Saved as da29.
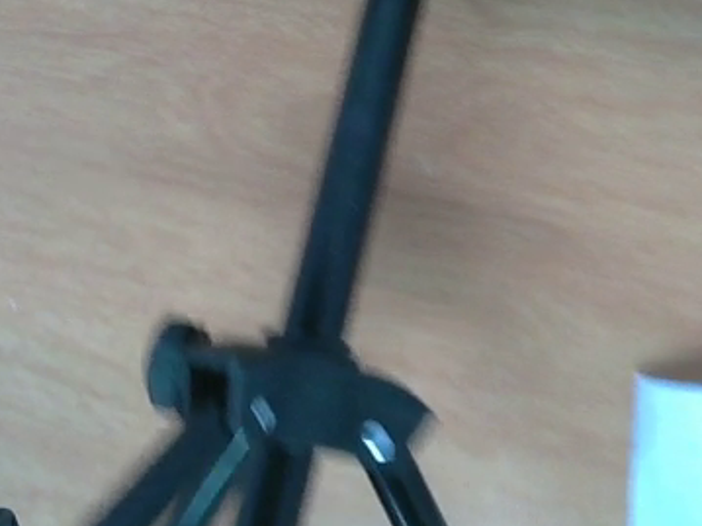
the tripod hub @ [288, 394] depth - 18.3 cm
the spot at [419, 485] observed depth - 19.0 cm
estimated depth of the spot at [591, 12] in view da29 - 25.9 cm
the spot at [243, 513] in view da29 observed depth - 19.3 cm
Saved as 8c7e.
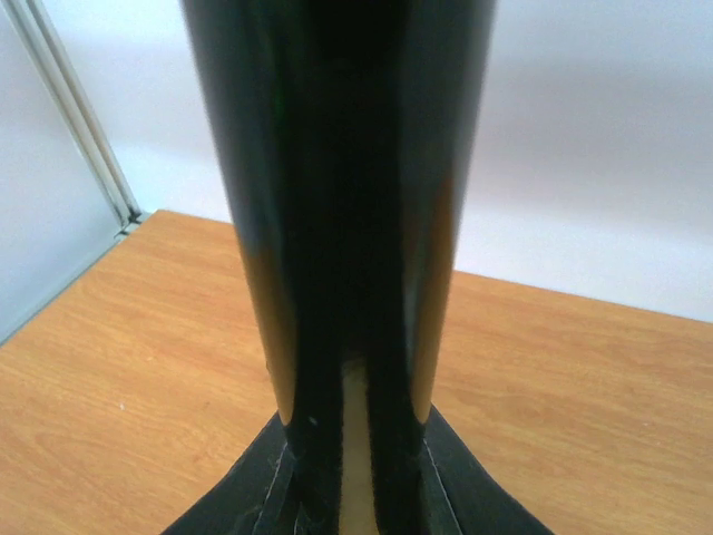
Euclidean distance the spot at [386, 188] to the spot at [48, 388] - 56.1 cm
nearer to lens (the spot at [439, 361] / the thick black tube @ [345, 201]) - the thick black tube @ [345, 201]
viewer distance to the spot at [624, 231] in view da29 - 25.2 cm
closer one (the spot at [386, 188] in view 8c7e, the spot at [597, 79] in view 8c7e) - the spot at [386, 188] in view 8c7e
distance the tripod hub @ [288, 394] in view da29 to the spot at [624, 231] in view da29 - 13.2 cm
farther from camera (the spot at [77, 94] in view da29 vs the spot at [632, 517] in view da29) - the spot at [77, 94] in view da29
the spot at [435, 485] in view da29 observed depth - 26.9 cm
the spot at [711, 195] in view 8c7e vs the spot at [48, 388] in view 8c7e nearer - the spot at [711, 195] in view 8c7e
